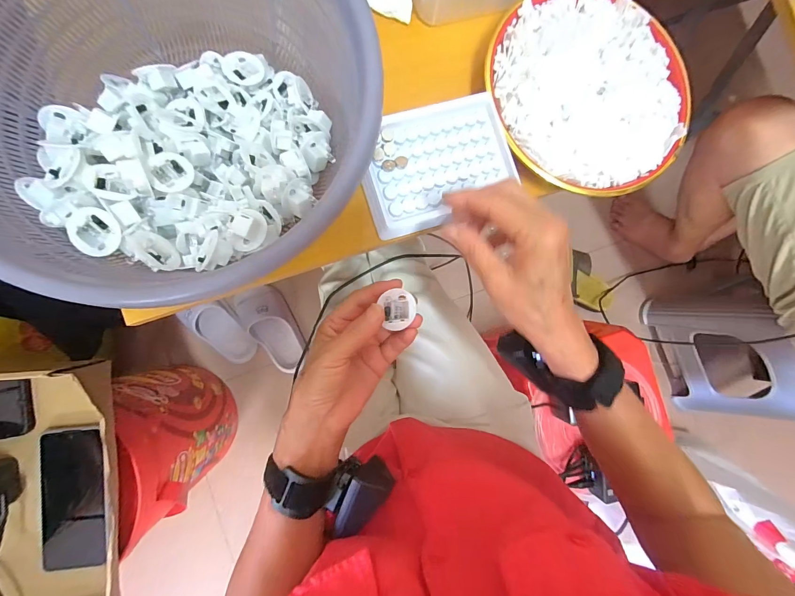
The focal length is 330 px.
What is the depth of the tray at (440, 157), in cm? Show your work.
Endpoints: (363, 189), (507, 145)
Physical size ≈ 13.7 cm
Apparent size = √((507 - 363)² + (189 - 145)²) = 151 px
Distance = focal length · physical size / apparent size = 330 · 13.7 / 151 = 29.9 cm
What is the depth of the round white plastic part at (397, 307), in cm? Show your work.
Endpoints: (396, 288), (396, 331)
Physical size ≈ 3.5 cm
Apparent size = 331 - 288 = 43 px
Distance = focal length · physical size / apparent size = 330 · 3.5 / 43 = 26.9 cm
